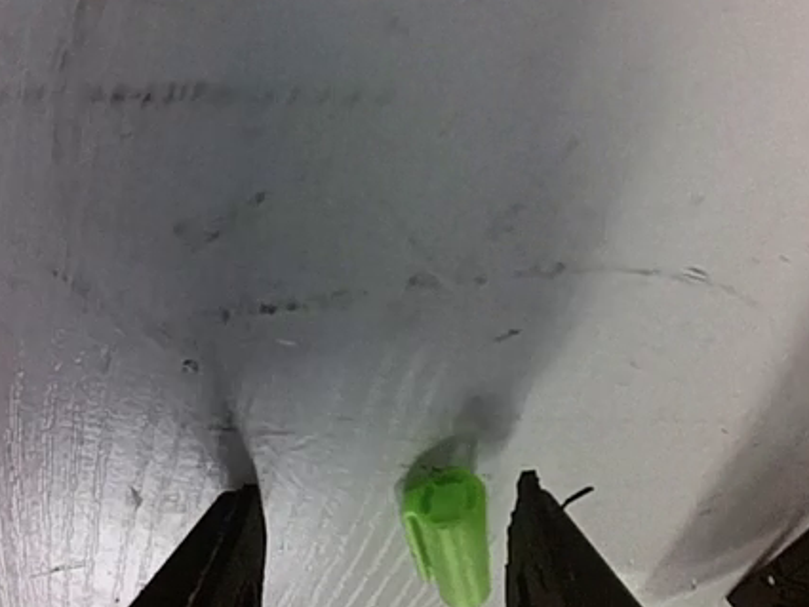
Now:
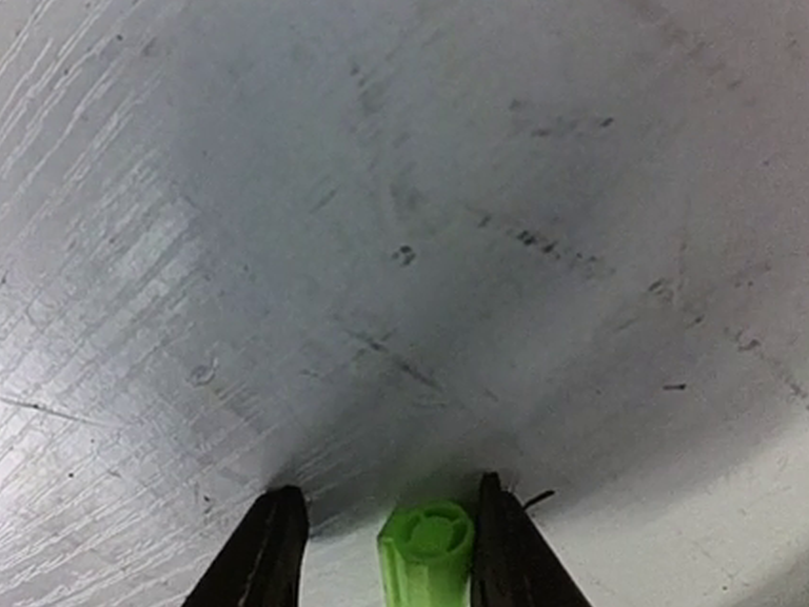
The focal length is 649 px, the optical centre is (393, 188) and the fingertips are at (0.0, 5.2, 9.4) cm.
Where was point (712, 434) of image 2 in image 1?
[585, 345]
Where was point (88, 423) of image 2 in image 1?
[96, 563]
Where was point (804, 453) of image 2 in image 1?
[705, 308]
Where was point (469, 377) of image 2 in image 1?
[314, 415]
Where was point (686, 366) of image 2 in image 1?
[504, 315]
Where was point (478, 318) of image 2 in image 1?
[284, 376]
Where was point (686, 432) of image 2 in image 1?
[555, 357]
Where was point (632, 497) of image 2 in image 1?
[551, 420]
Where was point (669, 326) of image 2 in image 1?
[457, 299]
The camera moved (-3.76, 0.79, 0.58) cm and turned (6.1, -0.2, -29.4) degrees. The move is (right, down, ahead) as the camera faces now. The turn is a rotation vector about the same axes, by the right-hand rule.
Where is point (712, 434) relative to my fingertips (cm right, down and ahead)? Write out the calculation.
Match in image 1: (585, 345)
Lens distortion: too large to triangulate
Depth by eye ≈ 8.7 cm
Right of the camera ≈ 4.9 cm
Down from the camera ≈ 3.8 cm
Offset = (right, down, depth) - fingertips = (4.9, 3.8, 8.7) - (0.0, 5.2, 9.4) = (4.9, -1.4, -0.7) cm
Between the fingers? maybe
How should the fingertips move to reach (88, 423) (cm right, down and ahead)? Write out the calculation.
Match in image 1: (96, 563)
Lens distortion: too large to triangulate
Depth by eye ≈ 8.5 cm
Right of the camera ≈ -4.5 cm
Down from the camera ≈ 3.5 cm
Offset = (right, down, depth) - fingertips = (-4.5, 3.5, 8.5) - (0.0, 5.2, 9.4) = (-4.5, -1.7, -0.9) cm
Between the fingers? no
